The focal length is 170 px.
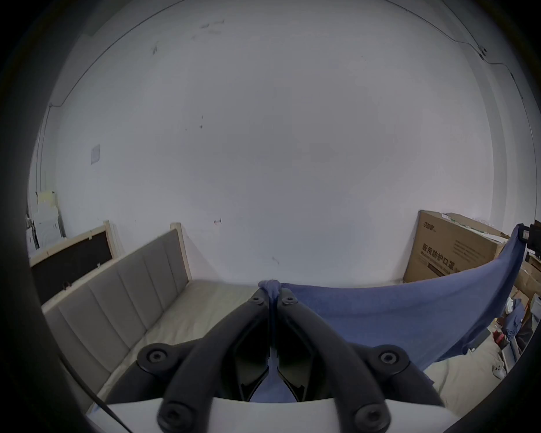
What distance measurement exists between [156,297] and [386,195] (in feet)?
4.42

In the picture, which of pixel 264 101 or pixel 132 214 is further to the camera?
pixel 132 214

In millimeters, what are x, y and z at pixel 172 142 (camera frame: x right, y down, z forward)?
(-597, -453, 825)

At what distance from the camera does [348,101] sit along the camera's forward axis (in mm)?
677

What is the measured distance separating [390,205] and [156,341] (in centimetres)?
138.1

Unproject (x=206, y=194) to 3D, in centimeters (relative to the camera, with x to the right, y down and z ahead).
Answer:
(-36.2, -12.7, 88.5)

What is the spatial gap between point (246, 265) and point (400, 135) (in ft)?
3.96

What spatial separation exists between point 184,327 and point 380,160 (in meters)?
1.31

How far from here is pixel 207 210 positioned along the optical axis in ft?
2.98

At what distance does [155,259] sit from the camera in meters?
0.68

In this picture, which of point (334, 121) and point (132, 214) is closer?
point (334, 121)

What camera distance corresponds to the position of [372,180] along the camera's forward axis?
2.519 ft

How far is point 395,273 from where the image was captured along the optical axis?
0.87m

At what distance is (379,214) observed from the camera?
80.4cm

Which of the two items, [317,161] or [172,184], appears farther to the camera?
[172,184]

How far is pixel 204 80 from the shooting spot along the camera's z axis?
71.8cm

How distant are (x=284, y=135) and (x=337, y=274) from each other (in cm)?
84.5

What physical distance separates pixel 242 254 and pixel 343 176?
0.71m

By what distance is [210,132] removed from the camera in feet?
2.62

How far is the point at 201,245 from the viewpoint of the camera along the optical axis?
3.168 ft

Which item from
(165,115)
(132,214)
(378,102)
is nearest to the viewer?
(378,102)

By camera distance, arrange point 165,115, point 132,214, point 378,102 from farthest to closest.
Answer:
1. point 132,214
2. point 165,115
3. point 378,102

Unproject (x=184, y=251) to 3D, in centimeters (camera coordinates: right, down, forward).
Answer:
(-56.0, 22.6, 96.9)
